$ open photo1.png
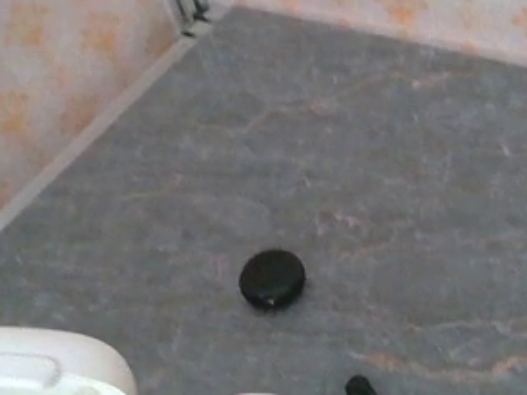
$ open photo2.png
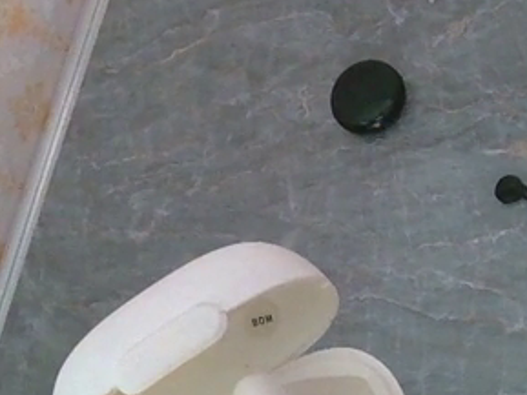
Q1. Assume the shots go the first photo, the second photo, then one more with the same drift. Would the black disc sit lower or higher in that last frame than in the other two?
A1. higher

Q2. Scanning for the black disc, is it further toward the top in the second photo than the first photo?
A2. yes

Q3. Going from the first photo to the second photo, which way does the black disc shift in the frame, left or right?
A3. right

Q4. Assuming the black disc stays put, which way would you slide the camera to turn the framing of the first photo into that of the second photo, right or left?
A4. left

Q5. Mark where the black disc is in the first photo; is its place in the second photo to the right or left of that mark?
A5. right

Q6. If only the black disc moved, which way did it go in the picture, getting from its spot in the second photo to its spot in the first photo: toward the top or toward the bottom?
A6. toward the bottom

